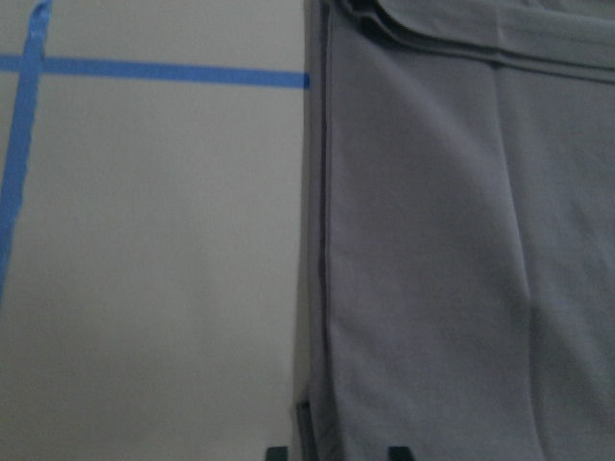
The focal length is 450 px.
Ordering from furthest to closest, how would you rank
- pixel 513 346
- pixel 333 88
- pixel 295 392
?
1. pixel 333 88
2. pixel 513 346
3. pixel 295 392

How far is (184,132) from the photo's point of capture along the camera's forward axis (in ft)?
0.725

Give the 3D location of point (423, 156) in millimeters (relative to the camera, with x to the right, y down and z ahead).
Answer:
(62, -41, 239)

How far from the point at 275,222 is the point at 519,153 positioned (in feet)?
0.471

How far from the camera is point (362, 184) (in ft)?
0.749

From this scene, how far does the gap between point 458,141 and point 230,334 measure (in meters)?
0.158

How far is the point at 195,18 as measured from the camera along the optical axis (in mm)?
240

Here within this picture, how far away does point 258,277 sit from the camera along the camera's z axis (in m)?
0.208

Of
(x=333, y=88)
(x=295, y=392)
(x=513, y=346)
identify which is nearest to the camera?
(x=295, y=392)

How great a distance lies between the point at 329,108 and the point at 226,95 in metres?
0.054

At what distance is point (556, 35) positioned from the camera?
0.917 feet

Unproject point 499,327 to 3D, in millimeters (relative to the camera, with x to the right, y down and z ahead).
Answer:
(94, 47, 219)

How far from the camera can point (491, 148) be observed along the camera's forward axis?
0.248m

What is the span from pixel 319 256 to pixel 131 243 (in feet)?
0.284

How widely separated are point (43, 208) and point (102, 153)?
0.036m

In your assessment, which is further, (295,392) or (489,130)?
(489,130)

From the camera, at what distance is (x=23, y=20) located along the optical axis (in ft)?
0.733

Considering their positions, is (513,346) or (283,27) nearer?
(513,346)

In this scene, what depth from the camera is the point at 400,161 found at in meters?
0.236

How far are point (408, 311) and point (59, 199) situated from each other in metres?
0.170

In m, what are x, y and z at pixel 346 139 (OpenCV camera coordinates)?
(0.020, -0.049, 0.234)

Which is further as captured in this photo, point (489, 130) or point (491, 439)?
point (489, 130)

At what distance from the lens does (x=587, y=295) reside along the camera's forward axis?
23.2 centimetres
